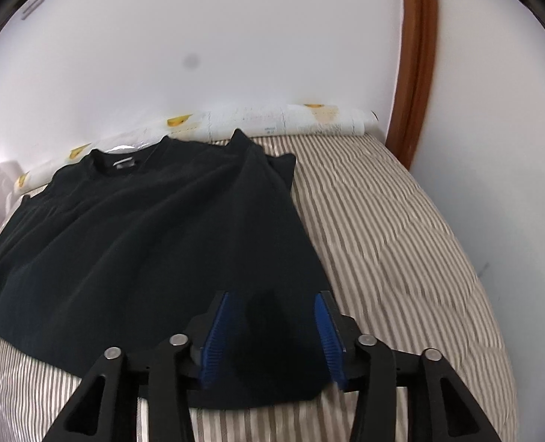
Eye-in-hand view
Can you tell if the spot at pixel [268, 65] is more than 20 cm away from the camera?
Yes
